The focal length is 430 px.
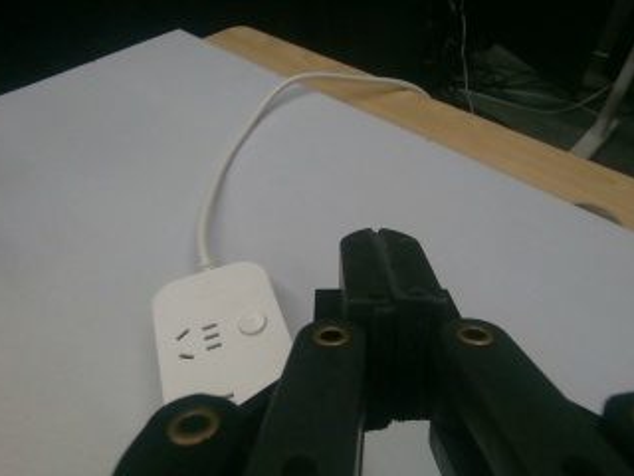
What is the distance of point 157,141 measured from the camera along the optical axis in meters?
0.416

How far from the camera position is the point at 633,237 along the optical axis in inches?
12.66

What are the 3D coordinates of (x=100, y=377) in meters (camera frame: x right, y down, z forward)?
(-0.126, 0.081, 0.251)

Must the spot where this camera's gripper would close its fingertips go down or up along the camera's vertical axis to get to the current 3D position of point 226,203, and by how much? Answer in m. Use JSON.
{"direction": "up", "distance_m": 0.037}

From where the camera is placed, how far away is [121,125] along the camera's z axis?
0.437m

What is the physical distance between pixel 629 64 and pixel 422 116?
1.379 meters

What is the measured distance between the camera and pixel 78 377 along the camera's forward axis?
0.826 feet

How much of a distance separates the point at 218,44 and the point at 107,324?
1.553ft

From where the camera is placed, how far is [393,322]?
0.254 ft

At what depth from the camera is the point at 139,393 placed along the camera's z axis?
245 millimetres

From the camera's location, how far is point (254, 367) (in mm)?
221

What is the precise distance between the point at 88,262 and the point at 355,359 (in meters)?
0.299

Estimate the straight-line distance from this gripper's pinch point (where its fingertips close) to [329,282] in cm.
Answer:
18.7

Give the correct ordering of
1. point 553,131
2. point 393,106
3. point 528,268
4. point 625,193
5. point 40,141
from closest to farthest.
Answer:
point 528,268 < point 625,193 < point 40,141 < point 393,106 < point 553,131

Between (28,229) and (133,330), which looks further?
(28,229)

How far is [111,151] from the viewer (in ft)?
1.335

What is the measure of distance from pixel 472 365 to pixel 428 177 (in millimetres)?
326

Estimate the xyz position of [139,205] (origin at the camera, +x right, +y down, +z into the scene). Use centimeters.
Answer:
(-14.5, -2.7, 35.4)

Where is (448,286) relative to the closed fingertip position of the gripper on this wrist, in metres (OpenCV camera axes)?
(0.079, 0.025, 0.181)

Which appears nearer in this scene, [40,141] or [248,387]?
[248,387]

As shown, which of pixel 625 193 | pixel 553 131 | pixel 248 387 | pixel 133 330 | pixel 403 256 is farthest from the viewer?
pixel 553 131

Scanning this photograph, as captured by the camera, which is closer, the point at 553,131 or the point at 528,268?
the point at 528,268

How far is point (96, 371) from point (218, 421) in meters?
0.234

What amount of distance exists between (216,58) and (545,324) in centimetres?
47.6

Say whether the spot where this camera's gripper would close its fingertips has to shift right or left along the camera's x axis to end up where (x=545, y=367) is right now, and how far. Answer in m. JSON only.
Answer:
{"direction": "right", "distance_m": 0.125}

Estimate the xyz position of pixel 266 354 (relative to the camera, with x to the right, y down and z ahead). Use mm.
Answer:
(-26, 61, 227)

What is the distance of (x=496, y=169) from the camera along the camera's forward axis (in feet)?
1.336
